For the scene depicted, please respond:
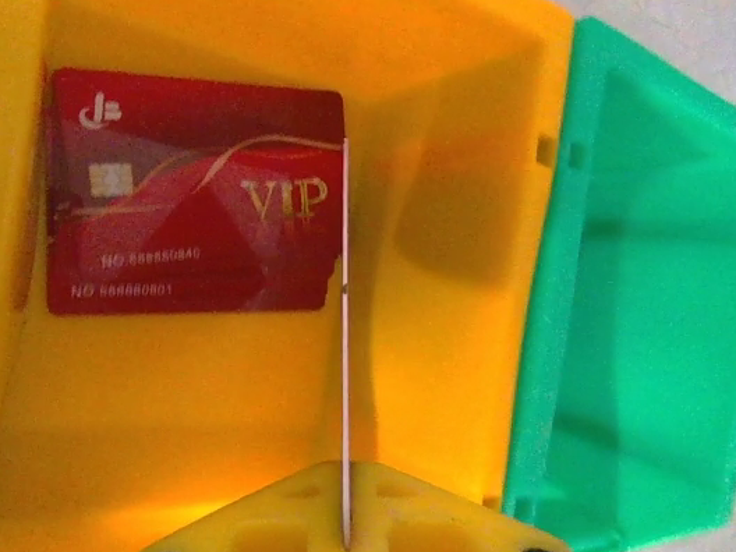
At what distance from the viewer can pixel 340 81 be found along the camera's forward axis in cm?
16.8

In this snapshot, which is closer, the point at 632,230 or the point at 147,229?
the point at 147,229

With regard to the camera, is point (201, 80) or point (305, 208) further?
point (305, 208)

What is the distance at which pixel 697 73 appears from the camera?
0.300 meters

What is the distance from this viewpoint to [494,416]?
133 mm

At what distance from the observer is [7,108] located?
8.0 cm

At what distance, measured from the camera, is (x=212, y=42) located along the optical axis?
151mm

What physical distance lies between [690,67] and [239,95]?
0.839 feet

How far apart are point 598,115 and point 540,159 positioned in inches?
0.79

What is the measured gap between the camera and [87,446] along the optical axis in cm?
15.3

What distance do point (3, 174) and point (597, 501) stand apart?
23.9 cm

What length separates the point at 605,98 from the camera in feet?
0.525

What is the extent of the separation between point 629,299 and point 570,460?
0.246 feet

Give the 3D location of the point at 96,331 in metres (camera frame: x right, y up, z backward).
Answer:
(-0.077, -0.016, -0.151)

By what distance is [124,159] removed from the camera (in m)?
0.146

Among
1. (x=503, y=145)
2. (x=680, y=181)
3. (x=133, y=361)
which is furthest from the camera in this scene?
(x=680, y=181)

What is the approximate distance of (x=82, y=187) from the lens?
14.2 centimetres

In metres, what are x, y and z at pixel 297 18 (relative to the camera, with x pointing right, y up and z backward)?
(-0.017, 0.062, -0.131)

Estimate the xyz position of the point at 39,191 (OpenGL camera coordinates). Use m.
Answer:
(-0.085, 0.022, -0.137)

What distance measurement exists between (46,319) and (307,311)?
0.079 m

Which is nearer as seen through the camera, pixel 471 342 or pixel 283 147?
pixel 471 342

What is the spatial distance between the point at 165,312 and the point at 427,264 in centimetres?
7.8

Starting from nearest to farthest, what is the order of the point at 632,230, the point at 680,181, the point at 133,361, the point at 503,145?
the point at 503,145 → the point at 133,361 → the point at 680,181 → the point at 632,230
